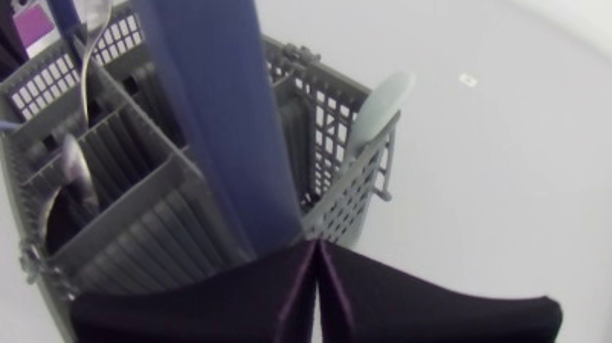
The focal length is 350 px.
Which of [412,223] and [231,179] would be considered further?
[412,223]

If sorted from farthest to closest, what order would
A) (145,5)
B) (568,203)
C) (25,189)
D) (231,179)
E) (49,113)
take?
(568,203), (49,113), (25,189), (231,179), (145,5)

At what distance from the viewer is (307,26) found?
15.24 inches

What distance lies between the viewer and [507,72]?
0.334 m

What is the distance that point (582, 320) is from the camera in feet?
0.571

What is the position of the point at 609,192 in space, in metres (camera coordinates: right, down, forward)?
(0.285, 0.024, 0.234)

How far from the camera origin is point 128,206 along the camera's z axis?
0.416 ft

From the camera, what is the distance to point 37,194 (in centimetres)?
13.2

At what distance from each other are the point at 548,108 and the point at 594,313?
0.219m

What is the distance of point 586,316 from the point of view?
0.175 meters

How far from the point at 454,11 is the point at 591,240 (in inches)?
13.82

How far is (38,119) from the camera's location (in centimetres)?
16.0

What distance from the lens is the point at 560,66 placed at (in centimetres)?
34.7

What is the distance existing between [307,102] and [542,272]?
204 millimetres

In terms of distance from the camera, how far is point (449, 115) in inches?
11.61

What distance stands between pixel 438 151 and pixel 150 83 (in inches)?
8.83

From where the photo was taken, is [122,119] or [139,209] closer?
[139,209]

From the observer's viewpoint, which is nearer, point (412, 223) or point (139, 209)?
point (139, 209)

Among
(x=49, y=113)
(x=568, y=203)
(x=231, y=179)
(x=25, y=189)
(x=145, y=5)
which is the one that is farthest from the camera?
(x=568, y=203)

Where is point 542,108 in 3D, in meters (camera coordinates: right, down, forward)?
(0.248, -0.064, 0.299)

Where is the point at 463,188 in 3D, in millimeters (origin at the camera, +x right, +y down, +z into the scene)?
(121, 14, 249)

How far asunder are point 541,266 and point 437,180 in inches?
4.18

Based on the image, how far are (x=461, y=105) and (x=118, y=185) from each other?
0.291 meters
